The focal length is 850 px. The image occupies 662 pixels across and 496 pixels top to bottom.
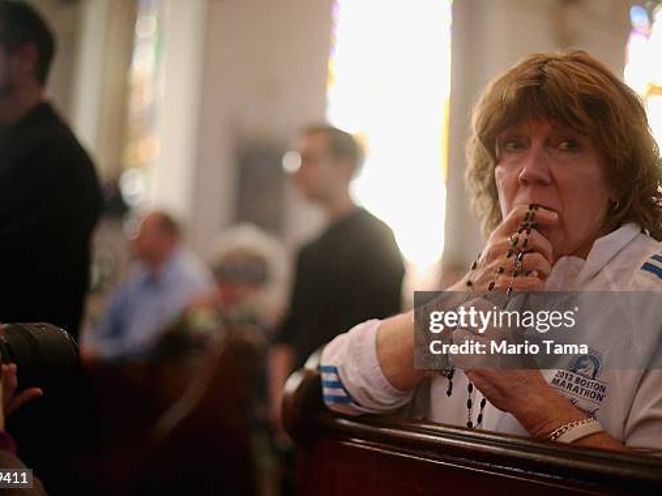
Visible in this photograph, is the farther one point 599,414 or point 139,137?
point 139,137

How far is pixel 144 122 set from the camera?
807cm

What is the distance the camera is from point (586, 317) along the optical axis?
1211 millimetres

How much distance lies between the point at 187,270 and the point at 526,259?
13.2 ft

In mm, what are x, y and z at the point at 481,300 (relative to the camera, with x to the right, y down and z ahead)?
(215, 76, 1220)

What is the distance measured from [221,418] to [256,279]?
2.74 ft

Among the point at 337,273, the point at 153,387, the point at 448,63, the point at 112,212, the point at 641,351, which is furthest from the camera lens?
the point at 112,212

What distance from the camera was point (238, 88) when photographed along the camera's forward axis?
779cm

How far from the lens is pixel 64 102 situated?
8.03 metres

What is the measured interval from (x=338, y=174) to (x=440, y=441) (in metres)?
2.13

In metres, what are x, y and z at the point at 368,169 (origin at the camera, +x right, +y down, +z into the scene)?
(0.29, -0.62, 6.65)

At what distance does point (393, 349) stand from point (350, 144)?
77.3 inches

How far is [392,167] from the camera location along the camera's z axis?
22.2ft

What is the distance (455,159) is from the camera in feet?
14.7

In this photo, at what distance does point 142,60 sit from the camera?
824 cm

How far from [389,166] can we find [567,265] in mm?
5607

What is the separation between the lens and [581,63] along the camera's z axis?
1.30 meters

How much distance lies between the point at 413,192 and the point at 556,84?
5.15 metres

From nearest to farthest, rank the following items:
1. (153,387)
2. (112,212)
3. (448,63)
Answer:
(153,387)
(448,63)
(112,212)

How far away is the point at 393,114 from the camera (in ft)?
24.3

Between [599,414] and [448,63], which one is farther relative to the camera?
[448,63]

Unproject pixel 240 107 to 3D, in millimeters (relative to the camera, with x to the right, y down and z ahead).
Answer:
(-816, -1271, 7753)

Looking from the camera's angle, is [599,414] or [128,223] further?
[128,223]
